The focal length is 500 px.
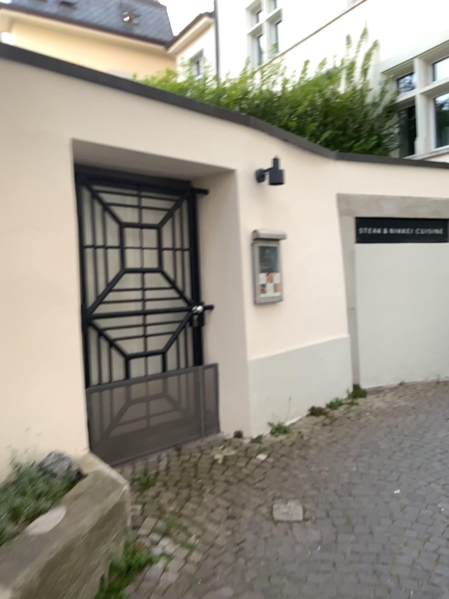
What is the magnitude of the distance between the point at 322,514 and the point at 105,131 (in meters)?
2.58

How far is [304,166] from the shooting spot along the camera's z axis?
4.87 meters

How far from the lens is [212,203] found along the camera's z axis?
13.3ft

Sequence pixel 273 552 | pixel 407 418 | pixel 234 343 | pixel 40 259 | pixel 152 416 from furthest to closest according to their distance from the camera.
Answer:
1. pixel 407 418
2. pixel 234 343
3. pixel 152 416
4. pixel 40 259
5. pixel 273 552

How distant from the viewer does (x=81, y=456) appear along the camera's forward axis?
2791mm

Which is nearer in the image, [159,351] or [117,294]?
[117,294]

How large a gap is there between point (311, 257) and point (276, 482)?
228 centimetres

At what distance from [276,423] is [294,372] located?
20.0 inches

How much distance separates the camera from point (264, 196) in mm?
4242

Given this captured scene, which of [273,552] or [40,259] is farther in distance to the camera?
[40,259]

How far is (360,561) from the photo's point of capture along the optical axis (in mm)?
2402

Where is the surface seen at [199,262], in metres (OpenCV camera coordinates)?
(-0.22, -0.30, 4.22)

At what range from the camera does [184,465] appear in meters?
3.44

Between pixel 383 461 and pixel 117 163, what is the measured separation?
9.05ft

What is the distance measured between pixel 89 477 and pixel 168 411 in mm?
1360

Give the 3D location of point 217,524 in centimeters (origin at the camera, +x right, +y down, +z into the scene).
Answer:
(-4, 123, 274)

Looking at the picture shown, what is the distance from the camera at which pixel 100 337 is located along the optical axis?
3.54 meters

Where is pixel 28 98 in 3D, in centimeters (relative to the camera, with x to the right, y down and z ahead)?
(-106, -107, 271)

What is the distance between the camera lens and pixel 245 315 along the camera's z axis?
3.97 m

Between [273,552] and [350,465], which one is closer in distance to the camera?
[273,552]

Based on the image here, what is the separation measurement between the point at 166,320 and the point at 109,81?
176 cm

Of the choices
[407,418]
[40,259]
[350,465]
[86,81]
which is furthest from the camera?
[407,418]

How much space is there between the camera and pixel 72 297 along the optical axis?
2.93 m
